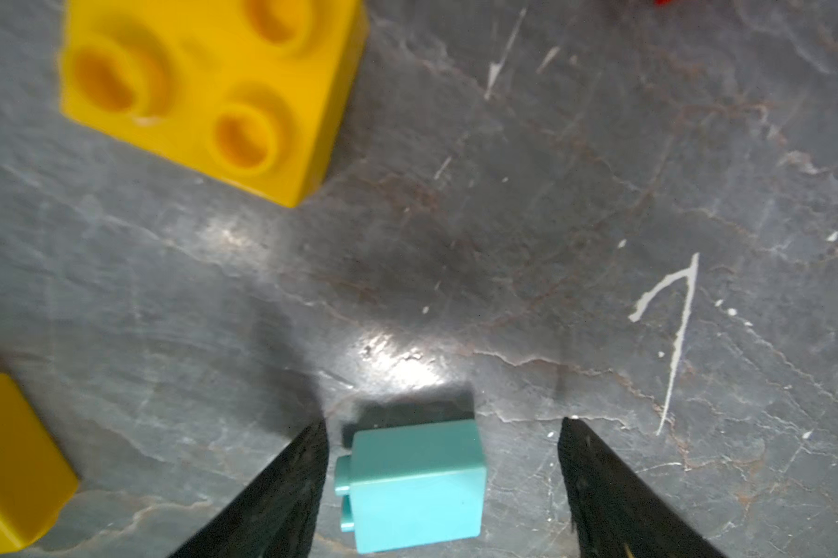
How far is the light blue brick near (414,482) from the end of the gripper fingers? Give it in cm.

1.4 centimetres

